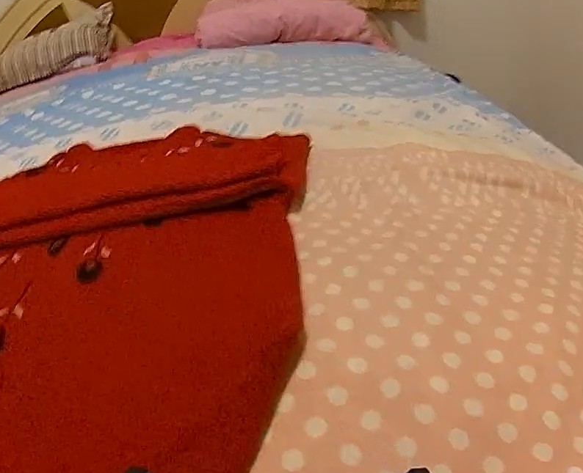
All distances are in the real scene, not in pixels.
What is the distance between the point at [40, 89] and the point at [167, 367], measured point to point? about 1360 millimetres
how far away is the point at [498, 378] from the camera in this shot about 202 millimetres
From where this photo was taken, how far away is the point at [40, 89]? about 1221 millimetres
What's the distance to the point at [518, 93] from the camera position? about 1837 millimetres
Please give distance of the point at [493, 37] from the point at [416, 166]. about 1781 millimetres
